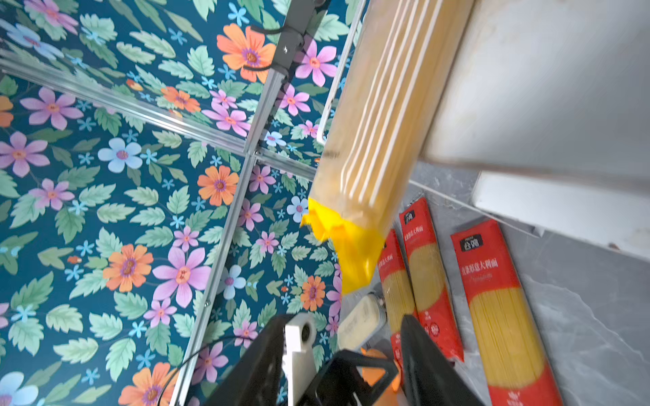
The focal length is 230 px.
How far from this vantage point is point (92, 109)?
589 millimetres

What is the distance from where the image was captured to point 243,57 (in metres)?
0.436

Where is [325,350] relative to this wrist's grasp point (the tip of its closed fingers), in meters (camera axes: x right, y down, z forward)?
(-0.049, 0.436, 0.664)

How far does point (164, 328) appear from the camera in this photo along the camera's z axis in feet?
1.869

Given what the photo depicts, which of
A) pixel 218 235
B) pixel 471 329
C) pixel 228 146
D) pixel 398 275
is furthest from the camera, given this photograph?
pixel 228 146

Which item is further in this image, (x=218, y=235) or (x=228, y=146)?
(x=228, y=146)

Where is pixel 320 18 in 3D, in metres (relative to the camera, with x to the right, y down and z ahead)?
(-0.031, -0.262, 0.358)

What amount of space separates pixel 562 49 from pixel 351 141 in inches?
3.21

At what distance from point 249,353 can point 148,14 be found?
1.771 ft

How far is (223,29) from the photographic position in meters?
0.390

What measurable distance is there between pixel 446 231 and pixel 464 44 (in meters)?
0.425

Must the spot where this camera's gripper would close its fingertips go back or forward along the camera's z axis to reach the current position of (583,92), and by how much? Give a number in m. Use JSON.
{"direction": "back", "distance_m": 0.026}

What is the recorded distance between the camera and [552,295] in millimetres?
303

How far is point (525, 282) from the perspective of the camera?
333 millimetres

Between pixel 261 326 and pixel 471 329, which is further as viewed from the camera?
pixel 261 326

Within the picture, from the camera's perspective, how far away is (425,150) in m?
0.112

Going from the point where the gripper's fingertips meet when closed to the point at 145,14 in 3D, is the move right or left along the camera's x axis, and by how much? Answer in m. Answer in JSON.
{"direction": "left", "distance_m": 0.328}

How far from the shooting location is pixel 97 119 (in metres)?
0.590

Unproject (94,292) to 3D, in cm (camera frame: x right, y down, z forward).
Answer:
(-56.7, 21.1, 52.4)

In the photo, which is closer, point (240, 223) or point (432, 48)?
point (432, 48)

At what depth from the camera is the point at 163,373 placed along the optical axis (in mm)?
551

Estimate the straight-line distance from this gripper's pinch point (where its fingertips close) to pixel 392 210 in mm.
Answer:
51

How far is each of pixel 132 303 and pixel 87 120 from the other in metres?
0.449

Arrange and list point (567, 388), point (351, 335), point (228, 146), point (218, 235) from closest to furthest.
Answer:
point (567, 388) → point (351, 335) → point (218, 235) → point (228, 146)

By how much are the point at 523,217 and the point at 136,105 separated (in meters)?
0.857

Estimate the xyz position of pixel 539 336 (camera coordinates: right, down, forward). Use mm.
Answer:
(255, 171, 292)

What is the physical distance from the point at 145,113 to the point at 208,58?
32.7cm
